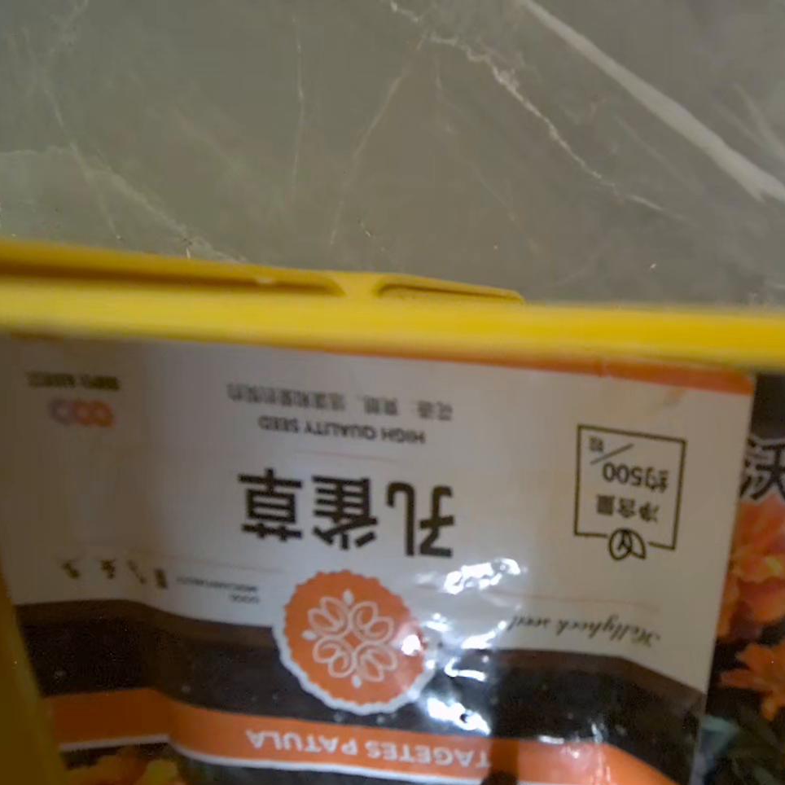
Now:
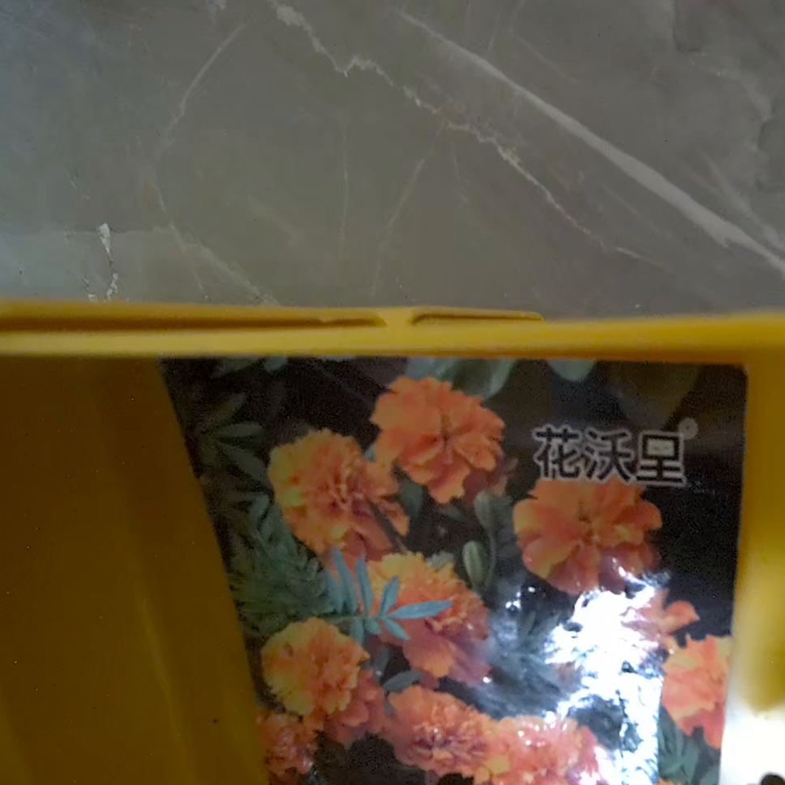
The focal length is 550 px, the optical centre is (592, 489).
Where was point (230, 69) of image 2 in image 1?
out of view
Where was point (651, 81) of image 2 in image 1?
out of view
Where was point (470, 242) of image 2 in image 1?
[454, 182]
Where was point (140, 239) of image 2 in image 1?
[31, 161]
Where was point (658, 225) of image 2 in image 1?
[682, 172]
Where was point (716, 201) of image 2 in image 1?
[751, 146]
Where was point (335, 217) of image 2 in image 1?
[287, 145]
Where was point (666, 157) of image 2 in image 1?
[696, 91]
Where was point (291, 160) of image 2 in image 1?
[231, 71]
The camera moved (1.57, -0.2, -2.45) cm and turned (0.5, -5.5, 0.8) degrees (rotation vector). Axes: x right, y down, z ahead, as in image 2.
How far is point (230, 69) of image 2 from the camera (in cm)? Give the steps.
Match in image 1: out of view, so can't triangulate
Depth ≈ 19.2 cm
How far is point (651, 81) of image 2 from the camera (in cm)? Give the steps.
Match in image 1: out of view, so can't triangulate
Depth ≈ 15.3 cm
